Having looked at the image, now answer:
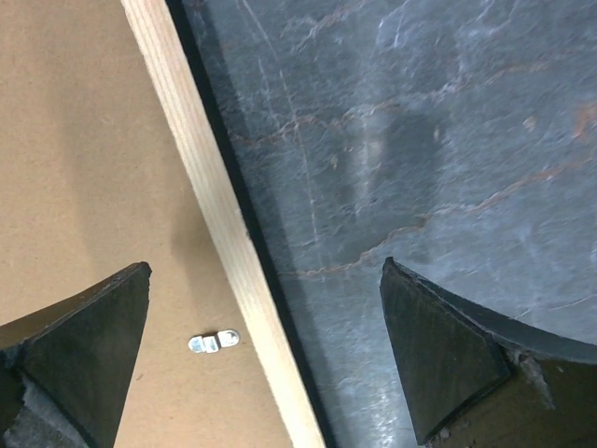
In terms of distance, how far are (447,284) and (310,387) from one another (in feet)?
0.266

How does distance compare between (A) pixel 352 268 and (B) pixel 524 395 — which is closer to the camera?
(B) pixel 524 395

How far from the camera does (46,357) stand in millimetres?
76

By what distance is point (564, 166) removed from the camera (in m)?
0.158

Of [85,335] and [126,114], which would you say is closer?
[85,335]

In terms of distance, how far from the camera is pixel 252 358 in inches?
7.13

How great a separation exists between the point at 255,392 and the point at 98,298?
109 mm

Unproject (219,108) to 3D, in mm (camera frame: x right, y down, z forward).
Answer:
(-31, -45, 157)

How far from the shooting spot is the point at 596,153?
15.7 cm

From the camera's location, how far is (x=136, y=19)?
136mm

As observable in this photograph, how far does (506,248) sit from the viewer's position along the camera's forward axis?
0.170m

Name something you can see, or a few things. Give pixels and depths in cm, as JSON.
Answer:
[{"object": "rail", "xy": [192, 159], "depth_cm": 14.6}, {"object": "small metal clip", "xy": [213, 342], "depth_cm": 17.8}]

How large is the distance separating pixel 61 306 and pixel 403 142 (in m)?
0.128

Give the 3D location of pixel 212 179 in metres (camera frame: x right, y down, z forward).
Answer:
(-0.032, -0.016, 0.147)

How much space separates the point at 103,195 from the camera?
160mm

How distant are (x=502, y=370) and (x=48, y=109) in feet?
0.556

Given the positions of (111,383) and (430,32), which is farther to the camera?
(430,32)

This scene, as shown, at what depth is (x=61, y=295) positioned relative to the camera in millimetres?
175
